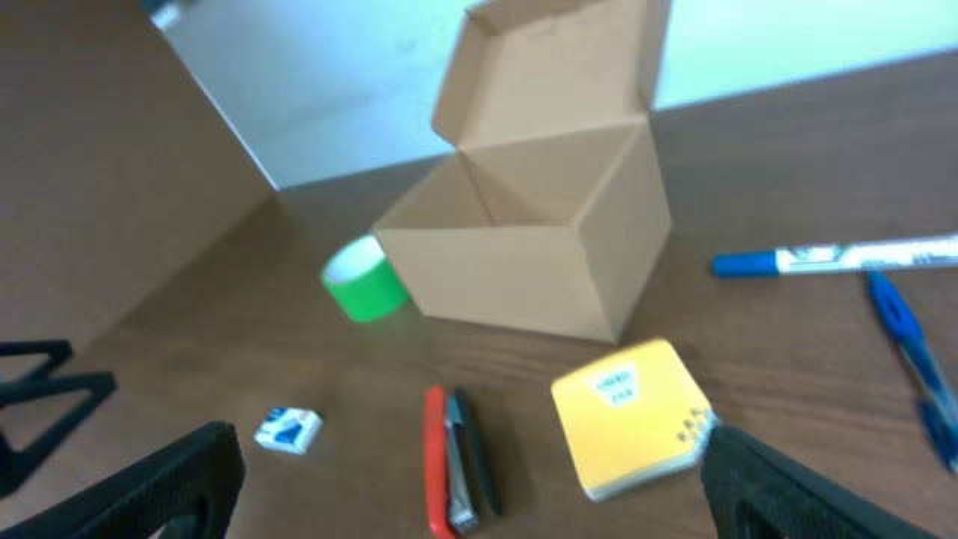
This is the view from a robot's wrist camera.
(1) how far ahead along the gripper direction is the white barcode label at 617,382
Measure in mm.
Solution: Along the tool axis, the white barcode label at 617,382 sits beyond the tool tip by 166 mm.
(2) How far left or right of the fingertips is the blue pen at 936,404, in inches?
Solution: To line the gripper up with the blue pen at 936,404, it needs to move 8.3 in to the right.
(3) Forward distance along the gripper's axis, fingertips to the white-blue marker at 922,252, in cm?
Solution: Ignoring sideways offset, the white-blue marker at 922,252 is ahead of the fingertips along the approach axis by 18.5 cm.
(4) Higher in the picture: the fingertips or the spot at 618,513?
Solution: The fingertips are higher in the picture.
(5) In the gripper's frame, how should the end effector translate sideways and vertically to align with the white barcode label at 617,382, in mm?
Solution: Aligning the claw with the white barcode label at 617,382 in gripper coordinates takes 85 mm to the right and 113 mm down.
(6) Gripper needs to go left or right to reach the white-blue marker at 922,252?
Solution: The white-blue marker at 922,252 lies to the gripper's right.
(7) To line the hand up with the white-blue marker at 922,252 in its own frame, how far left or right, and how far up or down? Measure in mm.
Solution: In the tool frame, pointing the fingers straight at the white-blue marker at 922,252 calls for a shift of 255 mm to the right and 35 mm down.
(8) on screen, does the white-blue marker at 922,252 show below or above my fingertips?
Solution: The white-blue marker at 922,252 appears above the fingertips in the camera image.
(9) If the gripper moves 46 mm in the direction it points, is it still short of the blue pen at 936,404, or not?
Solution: Yes
